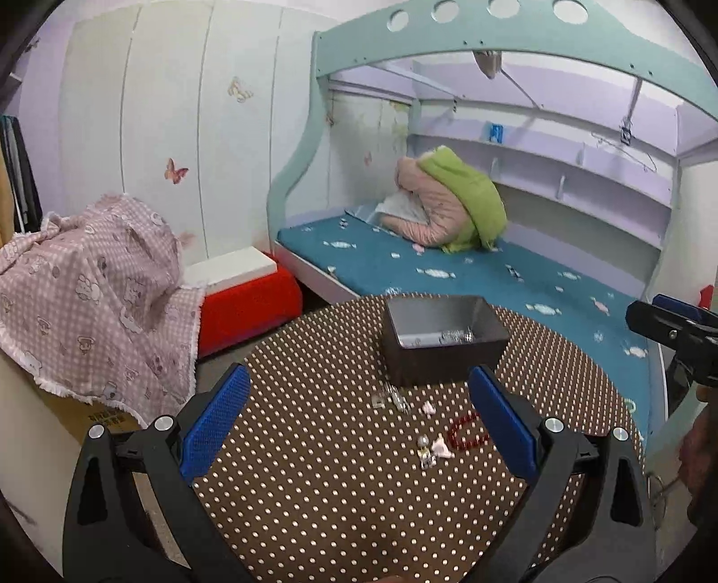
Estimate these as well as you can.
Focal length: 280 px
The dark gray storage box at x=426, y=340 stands 6.7 cm high.
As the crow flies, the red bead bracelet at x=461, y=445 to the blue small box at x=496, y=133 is 176.6 cm.
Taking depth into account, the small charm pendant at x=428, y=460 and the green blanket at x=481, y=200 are 138.4 cm apart.
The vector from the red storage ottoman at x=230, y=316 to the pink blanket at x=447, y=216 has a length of 115.8 cm.
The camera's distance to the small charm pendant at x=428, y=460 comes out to 22.2 cm.
